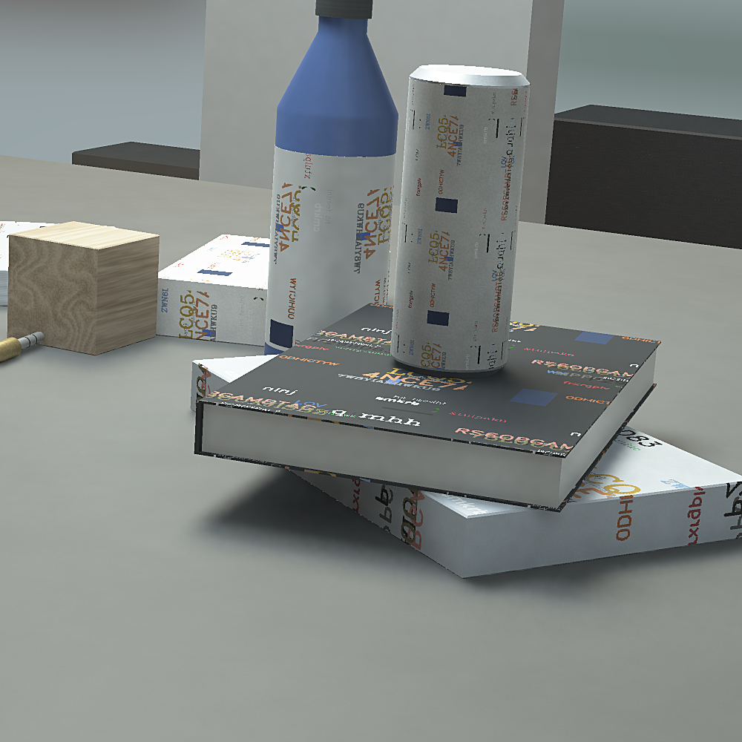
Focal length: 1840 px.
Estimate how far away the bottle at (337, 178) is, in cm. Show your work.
True size ≈ 6.4 cm
Endpoints: (273, 175), (393, 182)
Apparent size = √((393 − 273)² + (182 − 175)²) = 120 px
Depth = focal length × true size ÷ apparent size = 1840 × 6.4 ÷ 120 = 98.1 cm
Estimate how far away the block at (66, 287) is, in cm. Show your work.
True size ≈ 8.4 cm
Endpoints: (8, 285), (157, 291)
Apparent size = √((157 − 8)² + (291 − 285)²) = 149 px
Depth = focal length × true size ÷ apparent size = 1840 × 8.4 ÷ 149 = 103.7 cm
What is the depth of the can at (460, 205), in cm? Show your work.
True size ≈ 13.6 cm
Endpoints: (449, 378), (470, 66)
Apparent size = √((470 − 449)² + (378 − 66)²) = 313 px
Depth = focal length × true size ÷ apparent size = 1840 × 13.6 ÷ 313 = 79.9 cm
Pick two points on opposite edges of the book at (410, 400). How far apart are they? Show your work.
True size ≈ 17.9 cm
Endpoints: (238, 378), (623, 428)
Apparent size = √((623 − 238)² + (428 − 378)²) = 388 px
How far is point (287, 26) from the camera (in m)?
2.267
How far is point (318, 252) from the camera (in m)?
0.971
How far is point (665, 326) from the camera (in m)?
1.190
